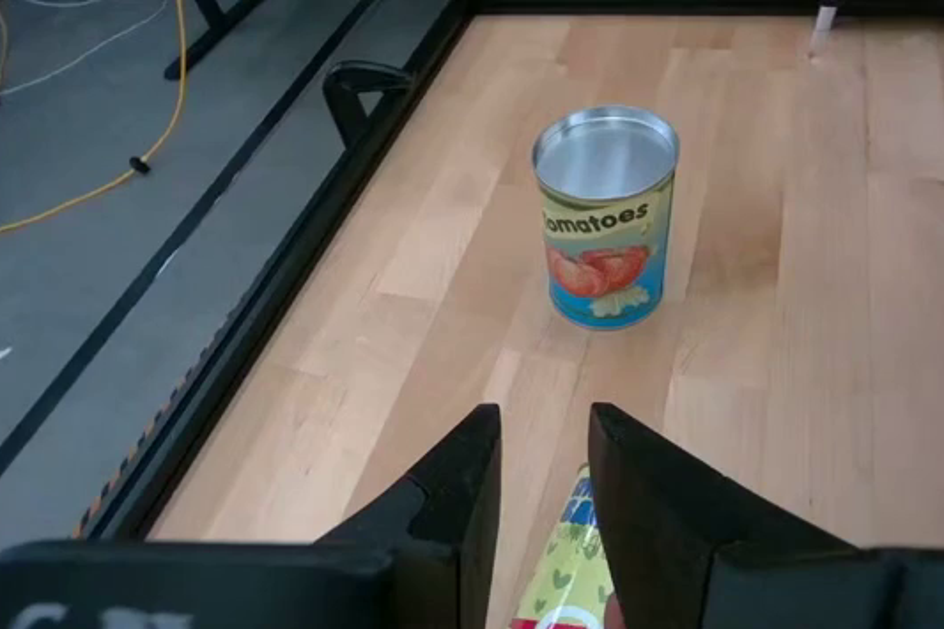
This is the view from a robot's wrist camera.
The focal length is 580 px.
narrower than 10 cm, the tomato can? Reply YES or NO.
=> YES
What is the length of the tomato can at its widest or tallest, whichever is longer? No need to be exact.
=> 12 cm
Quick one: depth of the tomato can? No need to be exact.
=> 26 cm
